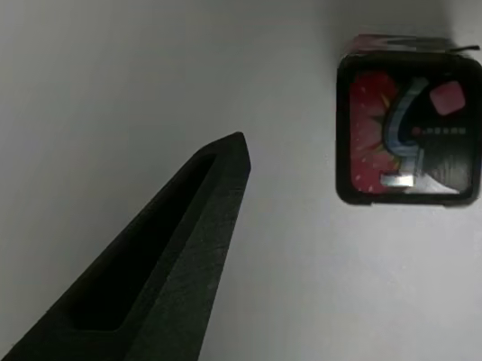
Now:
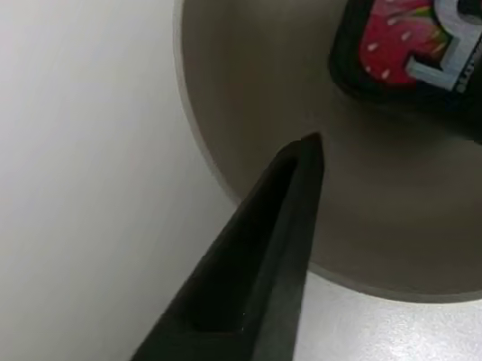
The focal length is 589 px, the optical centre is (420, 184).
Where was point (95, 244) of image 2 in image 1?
out of view
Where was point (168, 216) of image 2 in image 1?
out of view
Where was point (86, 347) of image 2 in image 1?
out of view
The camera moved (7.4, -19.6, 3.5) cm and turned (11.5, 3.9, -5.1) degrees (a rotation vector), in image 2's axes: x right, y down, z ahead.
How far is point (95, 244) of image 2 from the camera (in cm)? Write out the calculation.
In image 1: out of view, so can't triangulate
Depth ≈ 19.1 cm
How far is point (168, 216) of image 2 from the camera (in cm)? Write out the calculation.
In image 1: out of view, so can't triangulate
Depth ≈ 19.3 cm
